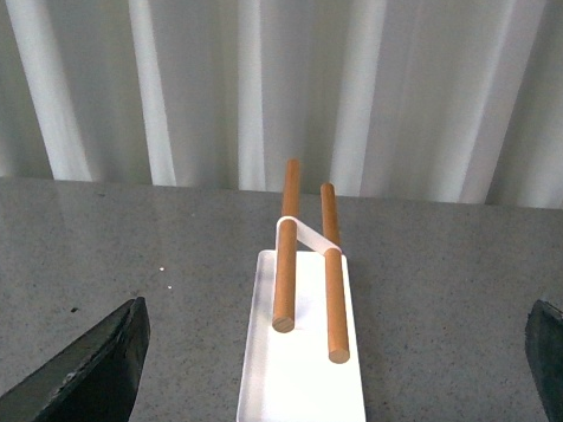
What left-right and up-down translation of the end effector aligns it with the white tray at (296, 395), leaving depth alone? Left: 0.3 cm, then down: 26.2 cm.
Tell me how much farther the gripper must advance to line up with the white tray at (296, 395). 19.6 cm.
